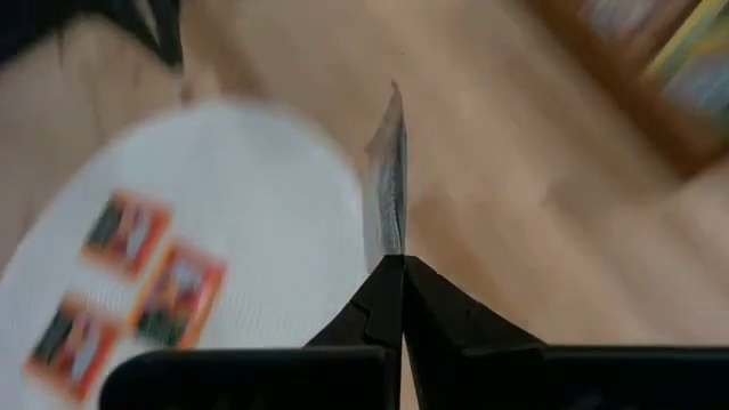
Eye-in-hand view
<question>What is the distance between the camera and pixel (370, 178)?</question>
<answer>28.6 centimeters</answer>
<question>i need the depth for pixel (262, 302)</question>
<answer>27.3 centimeters</answer>
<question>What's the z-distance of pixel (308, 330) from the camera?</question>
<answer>25.6 centimeters</answer>
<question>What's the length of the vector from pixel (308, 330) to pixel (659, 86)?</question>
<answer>26.5 centimeters</answer>
